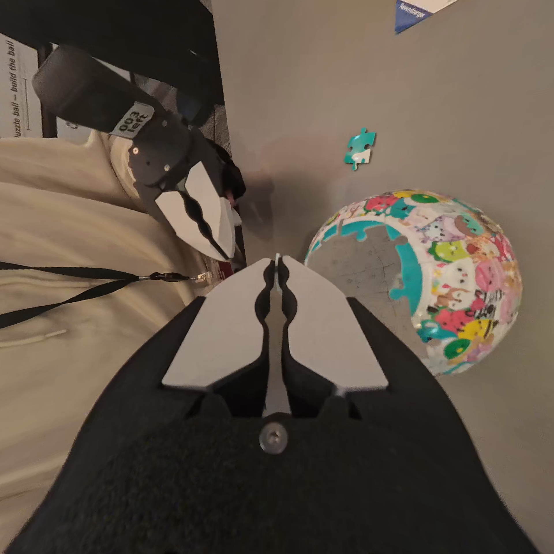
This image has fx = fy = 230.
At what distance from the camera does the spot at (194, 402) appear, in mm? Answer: 59
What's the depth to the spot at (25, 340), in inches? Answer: 11.3
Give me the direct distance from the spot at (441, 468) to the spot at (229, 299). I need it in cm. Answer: 7.6
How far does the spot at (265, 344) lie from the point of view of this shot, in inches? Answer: 2.9
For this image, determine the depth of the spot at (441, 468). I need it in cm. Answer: 4.8
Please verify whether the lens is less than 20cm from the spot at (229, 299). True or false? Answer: True
